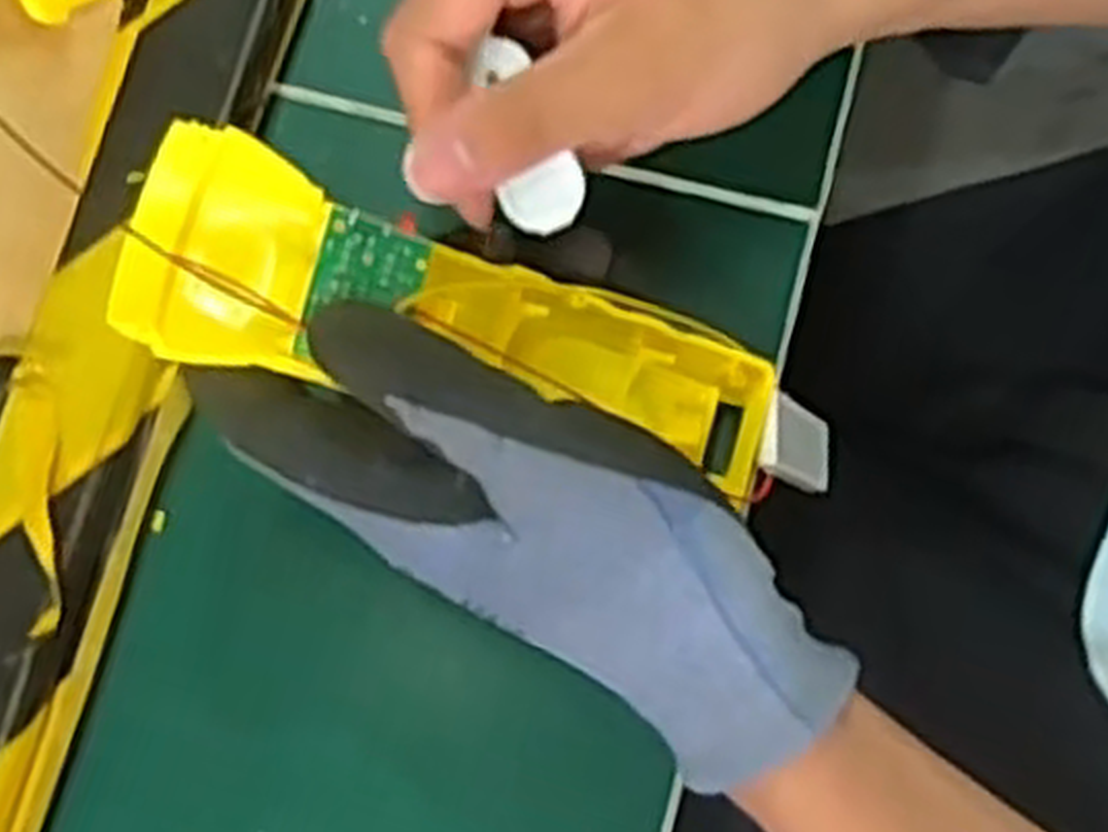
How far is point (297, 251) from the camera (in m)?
0.333
